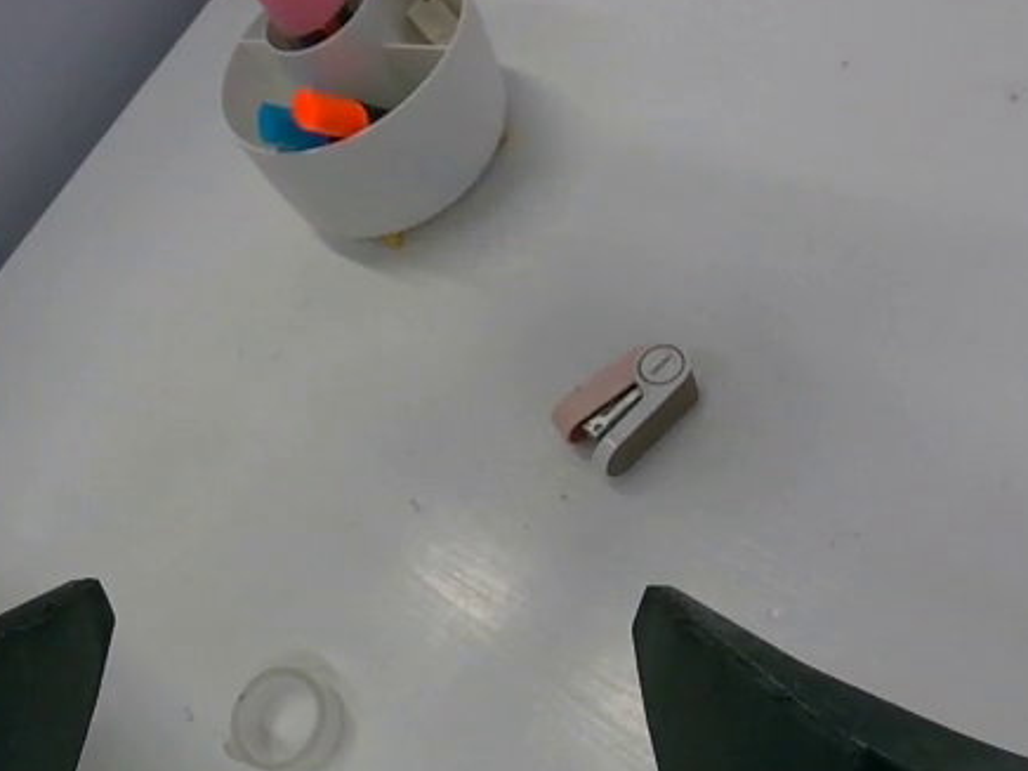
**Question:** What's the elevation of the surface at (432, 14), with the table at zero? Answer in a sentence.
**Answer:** It's 2.5 inches up.

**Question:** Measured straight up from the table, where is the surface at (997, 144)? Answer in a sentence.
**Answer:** It's 0.0 inches up.

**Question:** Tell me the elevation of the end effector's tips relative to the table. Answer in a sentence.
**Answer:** The tips are 10.6 inches up.

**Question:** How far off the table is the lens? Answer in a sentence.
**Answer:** The camera is at 15.7 inches.

